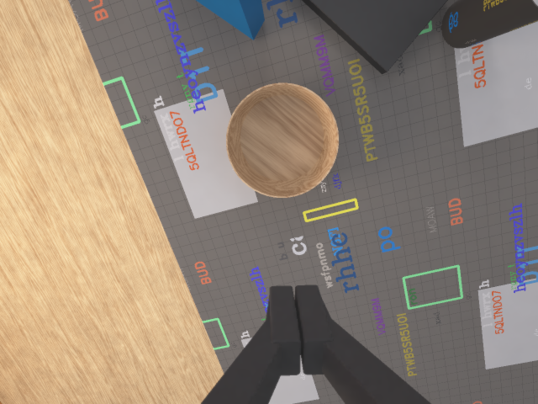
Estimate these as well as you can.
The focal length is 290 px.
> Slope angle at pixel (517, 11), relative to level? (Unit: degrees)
Roughly 90°
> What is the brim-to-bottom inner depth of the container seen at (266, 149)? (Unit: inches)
Roughly 2 inches
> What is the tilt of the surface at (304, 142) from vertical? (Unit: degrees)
Roughly 90°
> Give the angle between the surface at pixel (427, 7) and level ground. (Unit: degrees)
Roughly 0°
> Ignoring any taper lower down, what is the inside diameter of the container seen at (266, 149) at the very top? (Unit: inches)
Roughly 5 inches
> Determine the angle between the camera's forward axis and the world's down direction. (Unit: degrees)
Roughly 17°
